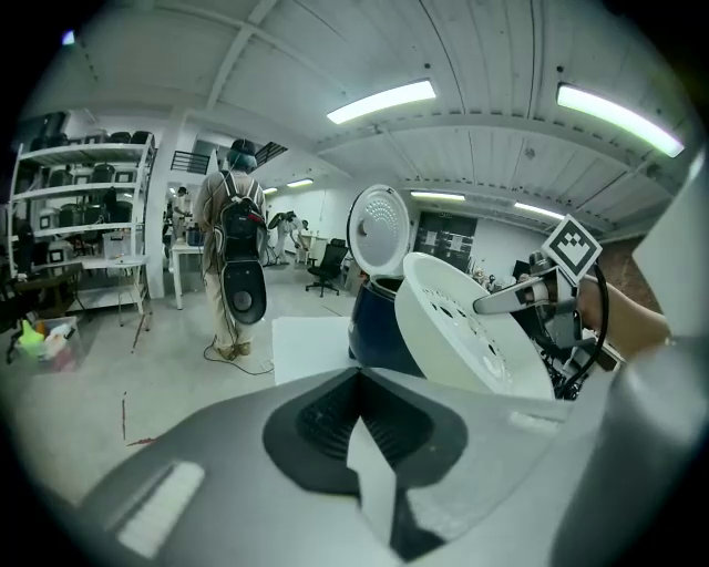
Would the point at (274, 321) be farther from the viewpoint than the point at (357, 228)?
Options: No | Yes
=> Yes
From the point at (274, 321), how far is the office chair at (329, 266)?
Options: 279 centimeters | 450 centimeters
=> 279 centimeters
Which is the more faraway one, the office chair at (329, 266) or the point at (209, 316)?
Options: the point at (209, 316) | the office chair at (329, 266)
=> the office chair at (329, 266)
